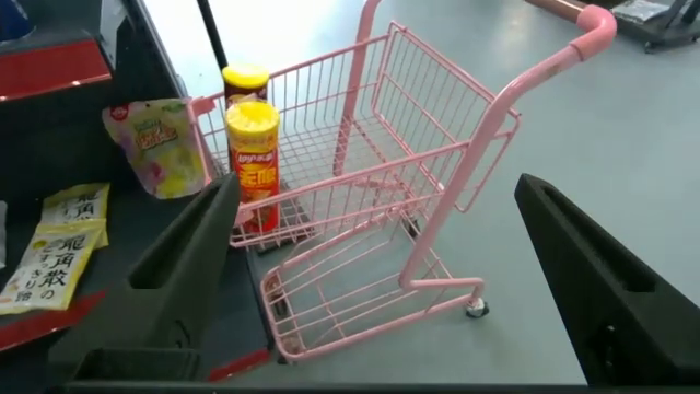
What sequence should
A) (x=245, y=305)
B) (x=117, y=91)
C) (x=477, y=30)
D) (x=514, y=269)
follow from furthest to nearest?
1. (x=477, y=30)
2. (x=514, y=269)
3. (x=245, y=305)
4. (x=117, y=91)

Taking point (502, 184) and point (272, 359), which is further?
point (502, 184)

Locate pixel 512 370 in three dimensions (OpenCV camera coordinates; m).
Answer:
(0.487, 0.507, 1.064)

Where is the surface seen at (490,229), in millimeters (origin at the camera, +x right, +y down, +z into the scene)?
(548, 114, 1383)

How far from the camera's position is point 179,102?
2.313 ft

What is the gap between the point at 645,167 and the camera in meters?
1.598

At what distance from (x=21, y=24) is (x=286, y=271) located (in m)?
0.942

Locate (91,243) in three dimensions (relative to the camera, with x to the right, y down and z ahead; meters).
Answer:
(-0.490, 0.083, 0.681)

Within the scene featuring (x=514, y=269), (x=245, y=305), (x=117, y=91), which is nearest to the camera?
(x=117, y=91)

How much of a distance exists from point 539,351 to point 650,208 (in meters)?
0.860

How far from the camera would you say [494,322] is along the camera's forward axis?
3.794 feet

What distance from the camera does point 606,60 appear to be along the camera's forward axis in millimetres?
2156

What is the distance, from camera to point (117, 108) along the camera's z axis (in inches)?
27.22

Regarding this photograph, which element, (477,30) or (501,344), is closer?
(501,344)

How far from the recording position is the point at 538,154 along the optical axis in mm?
1644

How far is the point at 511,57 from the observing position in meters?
2.272

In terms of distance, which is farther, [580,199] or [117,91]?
[580,199]

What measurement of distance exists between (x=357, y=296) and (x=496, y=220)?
640mm

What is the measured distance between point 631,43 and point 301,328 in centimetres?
269.2

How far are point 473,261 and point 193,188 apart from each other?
97.8cm

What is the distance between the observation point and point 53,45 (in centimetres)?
36.7

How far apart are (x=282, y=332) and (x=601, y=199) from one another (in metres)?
1.377

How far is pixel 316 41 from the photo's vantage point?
2.349 metres
